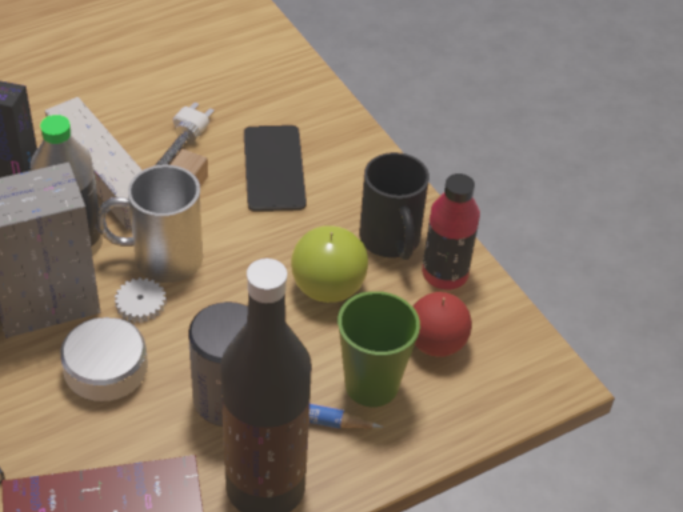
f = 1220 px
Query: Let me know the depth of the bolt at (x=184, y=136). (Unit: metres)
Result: Roughly 1.44 metres.
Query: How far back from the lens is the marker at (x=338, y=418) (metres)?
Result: Maybe 1.18 metres.
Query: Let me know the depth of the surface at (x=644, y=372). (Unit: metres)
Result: The surface at (x=644, y=372) sits about 2.20 metres away.
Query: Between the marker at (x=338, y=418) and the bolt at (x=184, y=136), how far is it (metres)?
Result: Close to 0.43 metres.
